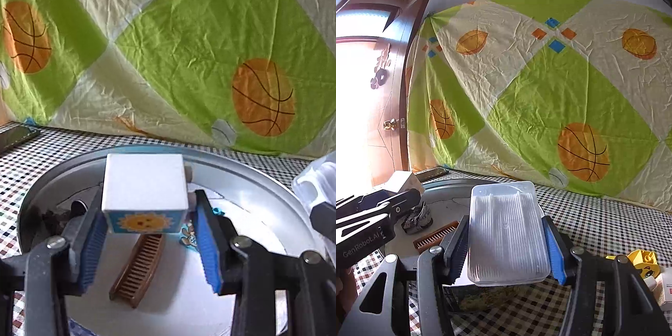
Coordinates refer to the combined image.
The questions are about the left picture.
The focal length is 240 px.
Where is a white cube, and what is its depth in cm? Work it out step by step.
Location: (145, 186)
Edge pixels: (102, 193), (187, 193)
Span in pixels = 187 − 102 = 85 px
Actual span ≈ 3.8 cm
Depth = focal length × actual span / span in pixels = 240 × 3.8 / 85 = 10.7 cm
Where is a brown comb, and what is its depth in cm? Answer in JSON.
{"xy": [138, 268], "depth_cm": 17.7}
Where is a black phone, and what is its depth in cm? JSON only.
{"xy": [4, 141], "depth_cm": 40.4}
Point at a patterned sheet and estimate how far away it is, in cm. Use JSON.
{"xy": [176, 6], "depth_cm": 39.5}
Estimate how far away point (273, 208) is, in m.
0.24
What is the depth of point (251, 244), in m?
0.07
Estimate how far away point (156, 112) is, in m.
0.49
